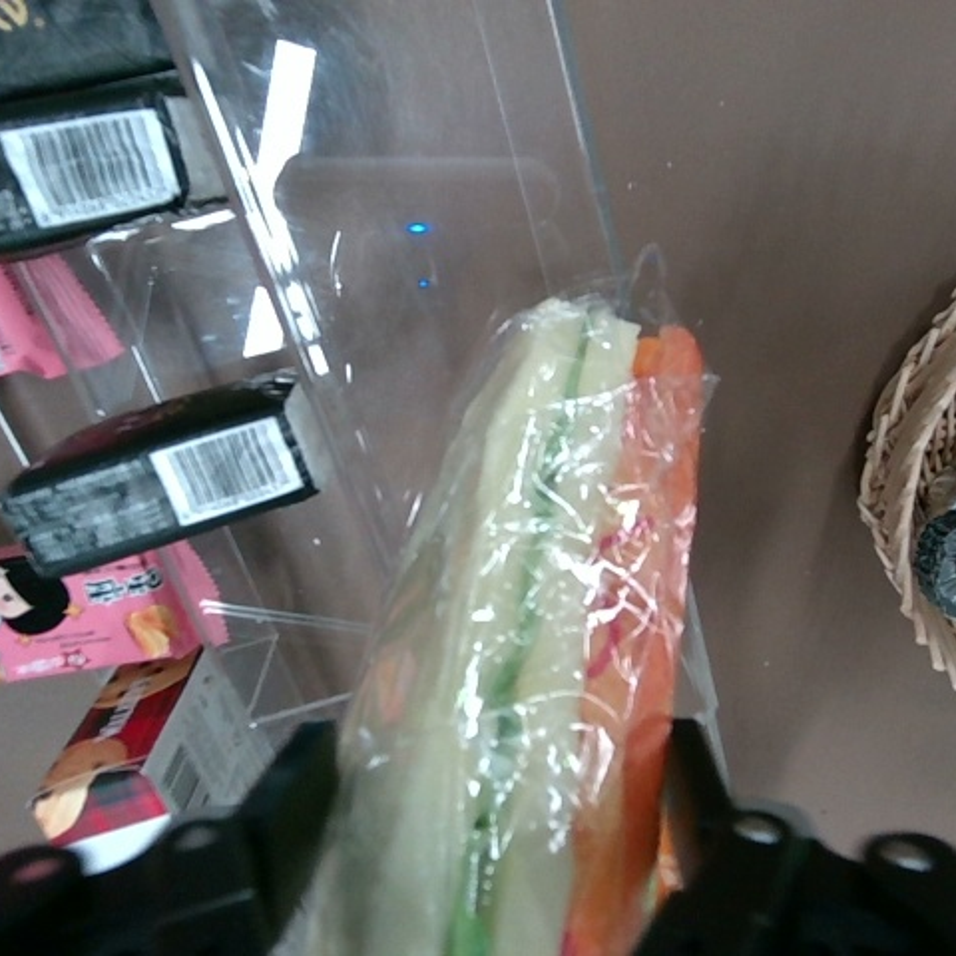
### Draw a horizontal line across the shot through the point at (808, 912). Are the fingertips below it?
No.

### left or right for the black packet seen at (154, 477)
Left.

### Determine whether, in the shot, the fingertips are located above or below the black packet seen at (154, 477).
Below.

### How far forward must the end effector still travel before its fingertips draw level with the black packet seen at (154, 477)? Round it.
About 4cm.

